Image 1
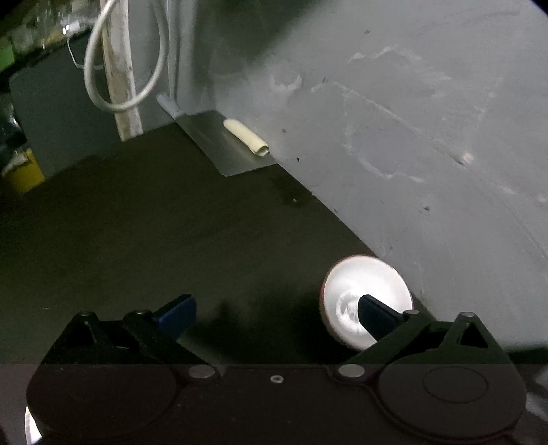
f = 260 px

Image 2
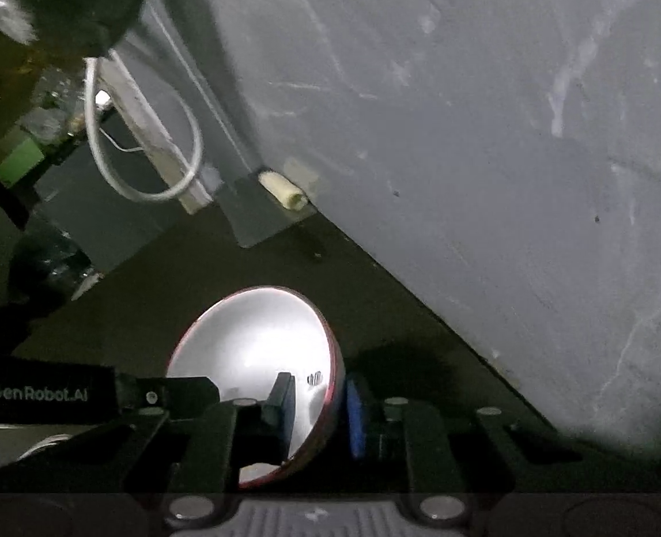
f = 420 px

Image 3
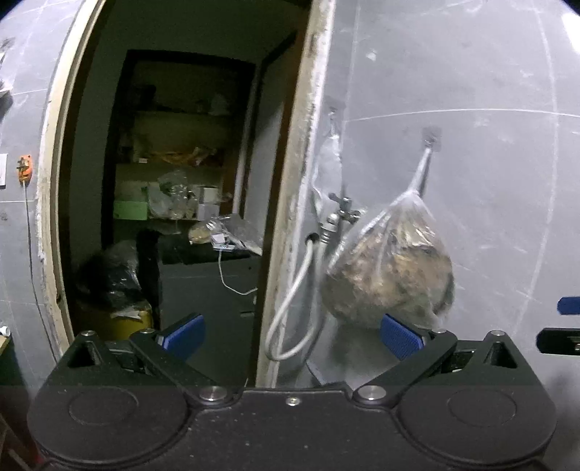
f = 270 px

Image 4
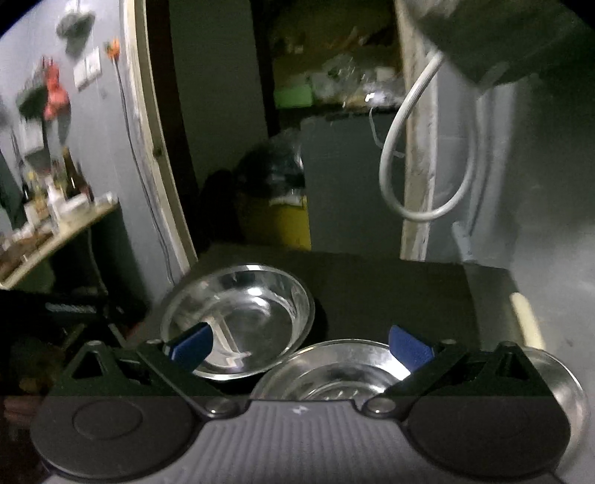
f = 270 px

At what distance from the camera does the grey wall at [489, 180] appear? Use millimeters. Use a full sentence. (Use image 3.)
Along the camera's viewing axis, the grey wall at [489, 180] is 396 mm out.
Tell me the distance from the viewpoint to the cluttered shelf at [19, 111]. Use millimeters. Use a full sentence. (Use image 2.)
In camera coordinates, the cluttered shelf at [19, 111] has a depth of 1439 mm.
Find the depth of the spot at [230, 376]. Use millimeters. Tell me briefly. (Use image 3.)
The depth of the spot at [230, 376] is 1324 mm.
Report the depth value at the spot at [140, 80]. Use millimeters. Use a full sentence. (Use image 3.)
The distance between the camera and the spot at [140, 80] comes out to 1369 mm.
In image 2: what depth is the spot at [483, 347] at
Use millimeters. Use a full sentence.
The distance between the lens and the spot at [483, 347] is 213 mm.
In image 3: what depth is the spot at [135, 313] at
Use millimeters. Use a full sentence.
The camera is separated from the spot at [135, 313] by 1418 mm.
